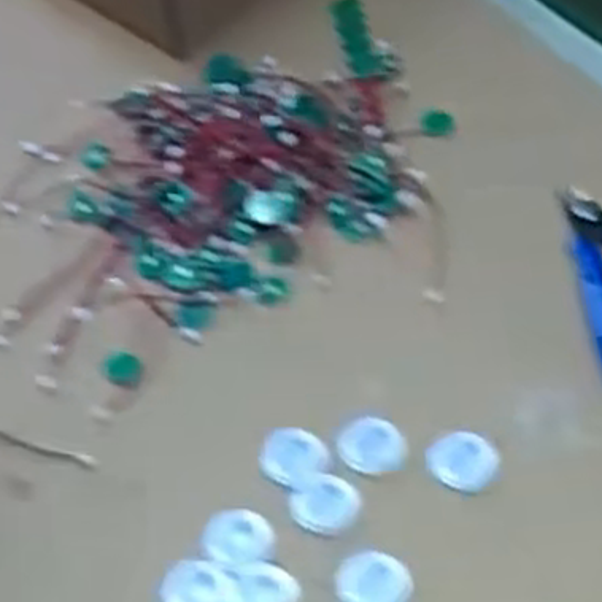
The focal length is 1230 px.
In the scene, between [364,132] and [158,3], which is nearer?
[364,132]

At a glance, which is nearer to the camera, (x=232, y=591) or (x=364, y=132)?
(x=232, y=591)

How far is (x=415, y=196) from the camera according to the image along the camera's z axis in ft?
1.77

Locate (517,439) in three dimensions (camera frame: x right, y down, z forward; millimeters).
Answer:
(82, 52, 468)

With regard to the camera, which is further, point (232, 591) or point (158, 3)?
point (158, 3)

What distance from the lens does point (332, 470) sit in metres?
0.46

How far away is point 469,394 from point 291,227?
114 mm

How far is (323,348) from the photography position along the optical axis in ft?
1.65

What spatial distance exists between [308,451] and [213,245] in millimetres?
110

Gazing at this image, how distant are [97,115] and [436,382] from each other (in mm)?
215

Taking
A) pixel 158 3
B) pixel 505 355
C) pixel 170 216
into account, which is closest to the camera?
pixel 505 355

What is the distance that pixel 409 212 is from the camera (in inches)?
21.09

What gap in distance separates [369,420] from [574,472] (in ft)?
0.26

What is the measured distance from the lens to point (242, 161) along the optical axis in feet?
1.80

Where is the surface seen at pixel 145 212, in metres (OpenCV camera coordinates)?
(-0.069, -0.039, 0.546)

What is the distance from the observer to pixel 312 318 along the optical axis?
0.51 meters

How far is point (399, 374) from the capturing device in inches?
19.25

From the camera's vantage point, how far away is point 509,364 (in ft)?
1.59

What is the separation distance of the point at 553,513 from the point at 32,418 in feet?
0.68

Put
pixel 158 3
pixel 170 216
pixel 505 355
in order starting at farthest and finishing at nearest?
pixel 158 3
pixel 170 216
pixel 505 355

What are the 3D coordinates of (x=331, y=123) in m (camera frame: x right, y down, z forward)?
(0.014, -0.082, 0.561)

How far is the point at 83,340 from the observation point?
51.3cm

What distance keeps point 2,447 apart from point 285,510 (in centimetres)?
11.7
